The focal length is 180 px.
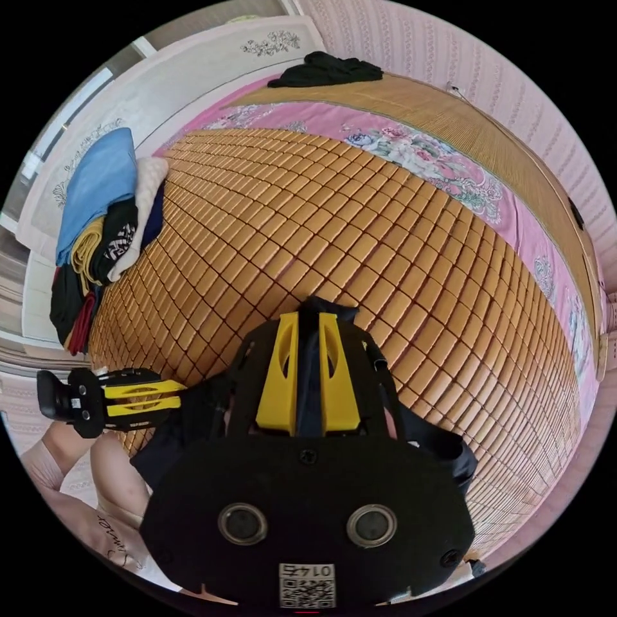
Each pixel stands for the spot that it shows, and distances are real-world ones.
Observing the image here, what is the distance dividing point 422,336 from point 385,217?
144 millimetres

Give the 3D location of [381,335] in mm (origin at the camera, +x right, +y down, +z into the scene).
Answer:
(71, 22, 170)

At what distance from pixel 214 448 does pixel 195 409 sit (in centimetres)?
18.4

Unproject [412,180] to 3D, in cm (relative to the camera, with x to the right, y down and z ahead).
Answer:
(15.1, -19.3, 19.4)

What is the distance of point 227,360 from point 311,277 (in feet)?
0.44

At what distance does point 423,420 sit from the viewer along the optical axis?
147mm

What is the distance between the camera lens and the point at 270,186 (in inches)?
8.83

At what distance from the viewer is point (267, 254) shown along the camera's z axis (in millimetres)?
203

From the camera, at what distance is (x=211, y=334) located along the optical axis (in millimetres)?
197

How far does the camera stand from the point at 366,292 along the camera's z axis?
179 mm

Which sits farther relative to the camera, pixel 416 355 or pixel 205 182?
pixel 205 182

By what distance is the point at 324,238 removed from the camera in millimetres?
197

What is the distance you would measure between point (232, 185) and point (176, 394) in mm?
325

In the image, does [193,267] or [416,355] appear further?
[193,267]

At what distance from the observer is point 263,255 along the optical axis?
0.20 metres

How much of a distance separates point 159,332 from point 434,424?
1.221ft

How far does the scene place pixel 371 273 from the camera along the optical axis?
0.18 metres

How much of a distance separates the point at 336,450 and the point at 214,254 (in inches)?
9.78

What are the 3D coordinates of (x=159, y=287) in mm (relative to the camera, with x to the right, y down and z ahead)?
(-238, -42, 227)

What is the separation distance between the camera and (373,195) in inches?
7.83
